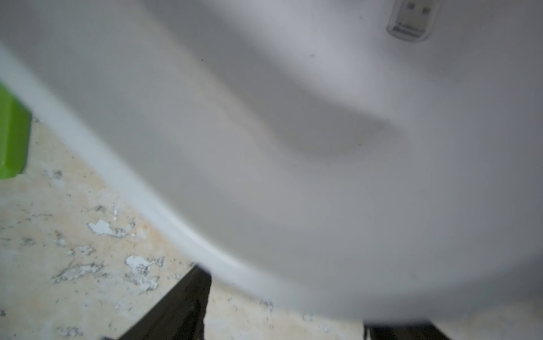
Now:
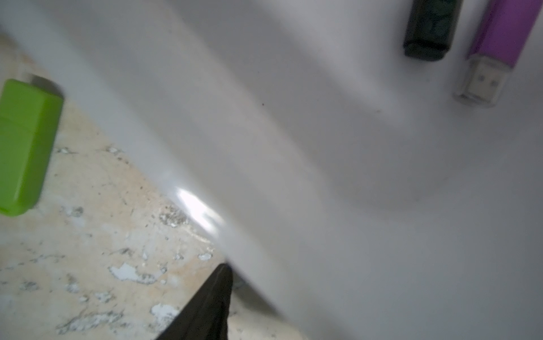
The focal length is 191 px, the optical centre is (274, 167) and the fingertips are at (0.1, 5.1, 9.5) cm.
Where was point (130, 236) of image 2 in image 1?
[101, 194]
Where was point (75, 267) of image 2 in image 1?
[61, 224]
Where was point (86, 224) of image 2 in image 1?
[65, 185]
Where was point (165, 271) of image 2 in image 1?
[133, 225]
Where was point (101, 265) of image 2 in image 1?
[81, 221]
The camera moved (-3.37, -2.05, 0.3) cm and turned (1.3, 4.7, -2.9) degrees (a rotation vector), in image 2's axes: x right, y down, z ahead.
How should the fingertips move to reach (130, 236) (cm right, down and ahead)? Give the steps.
In image 1: (101, 194)
Lens distortion: small
Corrected for the turn = (101, 194) rotated by (-1.3, -4.7, 2.9) degrees = (68, 191)
Disparity in x = 68 - 130 = -62 px
Pixels from centre = 68 - 274 = -206 px
Depth = (focal length * move right - pixels from centre * move ahead) / disparity = (191 * (-3.37) - (-206) * 0.3) / (-62) = (-643.67 - (-61.8)) / (-62) = -581.87 / (-62) = 9.4 cm
Right of the camera: about -7.2 cm
Down from the camera: about 3.2 cm
Offset = (right, down, depth) - fingertips = (-7.2, 3.2, 9.4) - (0.1, 5.1, 9.5) = (-7.3, -1.9, -0.1) cm
Between the fingers? no
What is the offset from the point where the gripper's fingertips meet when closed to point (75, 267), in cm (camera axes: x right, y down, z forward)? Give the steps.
In image 1: (61, 224)
Lens distortion: small
Corrected for the turn = (61, 224) rotated by (-1.3, -4.7, 2.9) degrees = (17, 223)
Disparity in x = 17 - 75 = -58 px
Pixels from centre = 17 - 274 = -257 px
Depth = (focal length * move right - pixels from centre * move ahead) / disparity = (191 * (-3.37) - (-257) * 0.3) / (-58) = (-643.67 - (-77.1)) / (-58) = -566.57 / (-58) = 9.8 cm
Right of the camera: about -10.3 cm
Down from the camera: about 4.8 cm
Offset = (right, down, depth) - fingertips = (-10.3, 4.8, 9.8) - (0.1, 5.1, 9.5) = (-10.4, -0.3, 0.3) cm
Between the fingers? no
